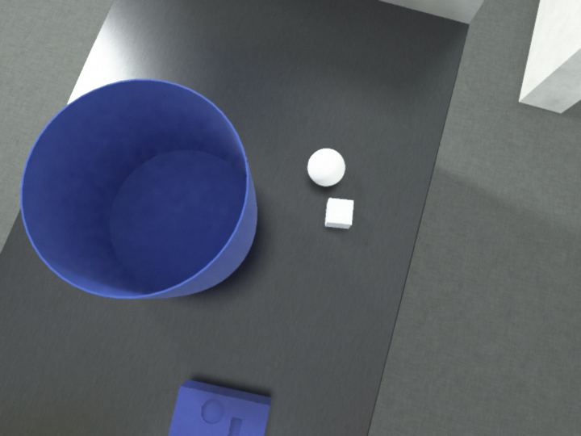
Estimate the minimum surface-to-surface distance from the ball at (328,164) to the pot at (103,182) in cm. 8.9 centimeters.
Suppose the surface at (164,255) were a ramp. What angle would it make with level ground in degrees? 0 deg.
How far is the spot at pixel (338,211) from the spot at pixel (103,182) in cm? 35.0 centimeters.
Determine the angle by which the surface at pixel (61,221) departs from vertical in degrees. 1 deg.
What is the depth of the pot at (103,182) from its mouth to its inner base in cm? 20.1 centimeters.
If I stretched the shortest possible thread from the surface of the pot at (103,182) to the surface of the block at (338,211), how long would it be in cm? 10.4 centimeters.
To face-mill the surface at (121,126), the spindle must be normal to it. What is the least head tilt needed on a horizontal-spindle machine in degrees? 1 deg.
